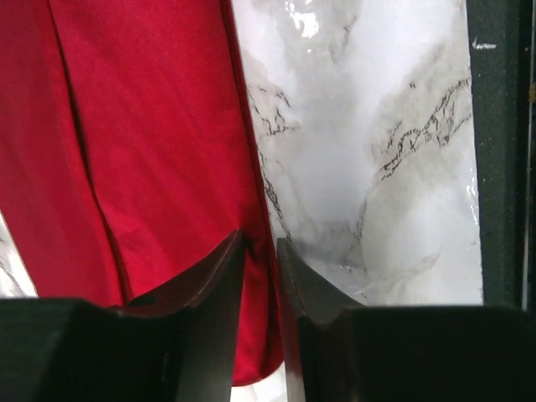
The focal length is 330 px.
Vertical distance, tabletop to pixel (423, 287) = 0 inches
